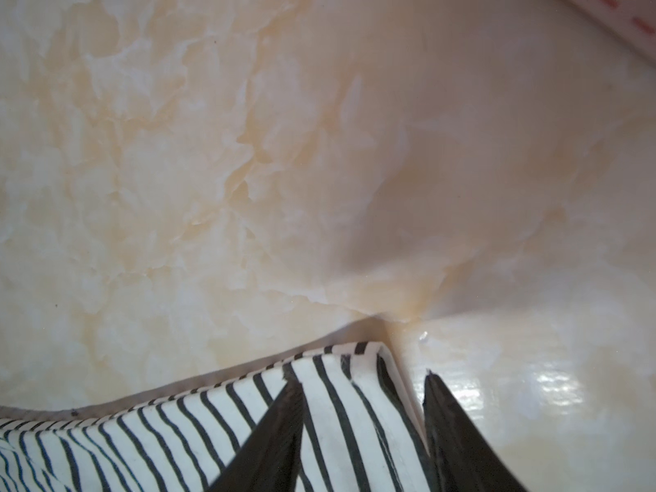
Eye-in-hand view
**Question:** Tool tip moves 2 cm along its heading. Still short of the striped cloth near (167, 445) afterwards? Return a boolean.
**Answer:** true

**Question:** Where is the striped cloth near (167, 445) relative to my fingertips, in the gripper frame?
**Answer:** 0.123 m to the left, 0.104 m down, 0.040 m forward

